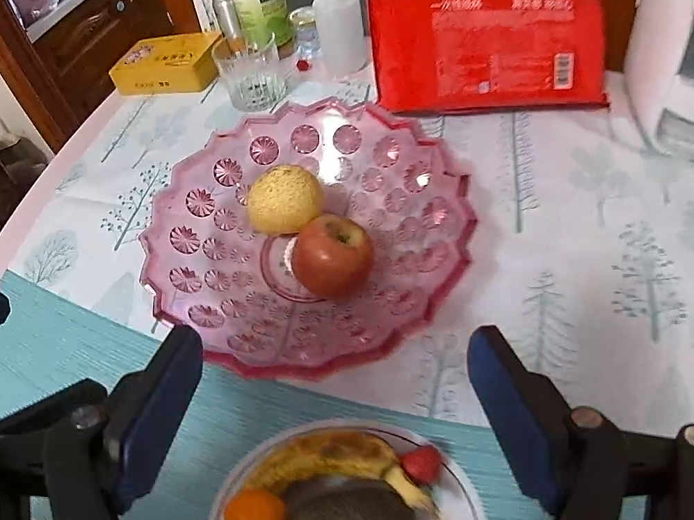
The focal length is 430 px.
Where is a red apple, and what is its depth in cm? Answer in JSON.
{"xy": [331, 256], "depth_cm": 32.0}
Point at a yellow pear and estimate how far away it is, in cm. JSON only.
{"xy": [285, 198], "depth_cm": 34.9}
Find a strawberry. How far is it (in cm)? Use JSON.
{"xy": [422, 464], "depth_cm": 24.0}
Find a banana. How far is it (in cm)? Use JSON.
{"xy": [327, 454], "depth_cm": 25.0}
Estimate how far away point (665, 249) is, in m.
0.33
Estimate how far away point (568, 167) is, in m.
0.41
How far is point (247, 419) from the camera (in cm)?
30.4
